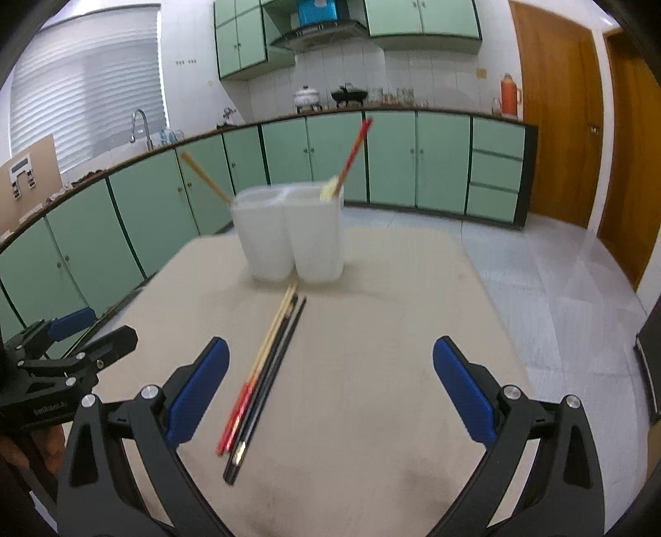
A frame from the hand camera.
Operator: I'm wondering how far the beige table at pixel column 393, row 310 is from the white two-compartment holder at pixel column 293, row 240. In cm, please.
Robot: 15.1 centimeters
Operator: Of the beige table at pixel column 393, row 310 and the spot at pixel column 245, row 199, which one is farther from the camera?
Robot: the spot at pixel column 245, row 199
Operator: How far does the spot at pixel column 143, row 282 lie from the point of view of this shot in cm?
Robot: 124.7 centimeters
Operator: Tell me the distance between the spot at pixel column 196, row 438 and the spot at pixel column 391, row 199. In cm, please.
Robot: 182.8 centimeters
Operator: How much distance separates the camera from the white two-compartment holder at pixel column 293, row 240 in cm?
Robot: 32.1 centimeters
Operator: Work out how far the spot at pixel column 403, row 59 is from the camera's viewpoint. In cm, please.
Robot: 148.6 centimeters
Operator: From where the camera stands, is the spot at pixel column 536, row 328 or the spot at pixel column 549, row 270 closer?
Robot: the spot at pixel column 536, row 328
